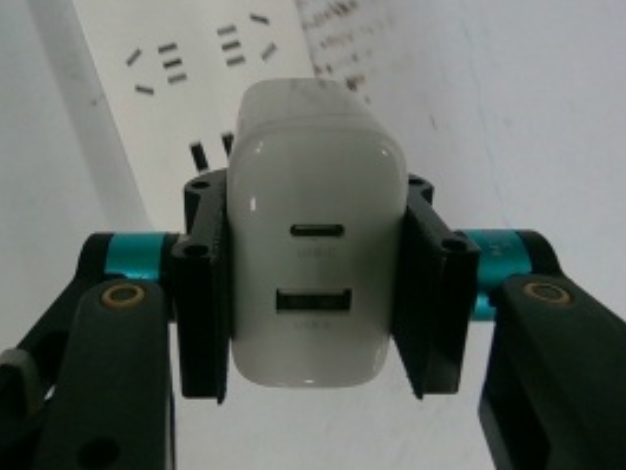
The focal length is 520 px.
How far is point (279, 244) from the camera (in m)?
0.09
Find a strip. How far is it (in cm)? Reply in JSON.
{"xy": [164, 34], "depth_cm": 21.0}
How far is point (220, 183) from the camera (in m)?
0.11
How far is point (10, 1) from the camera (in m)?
0.23
